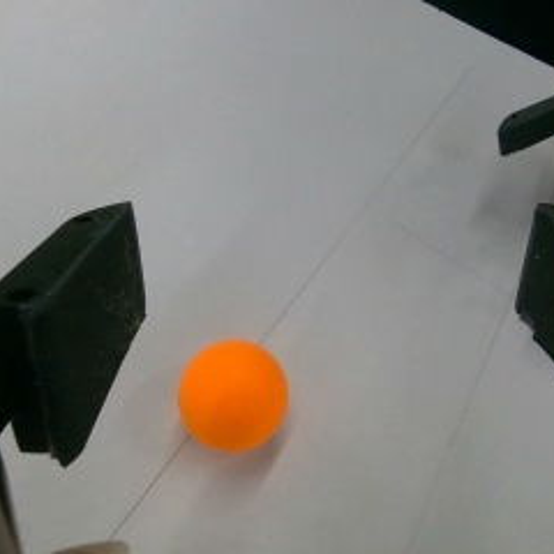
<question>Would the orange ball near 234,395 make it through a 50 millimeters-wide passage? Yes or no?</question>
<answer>Yes</answer>
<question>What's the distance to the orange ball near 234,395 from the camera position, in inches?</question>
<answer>Approximately 6.6 inches</answer>
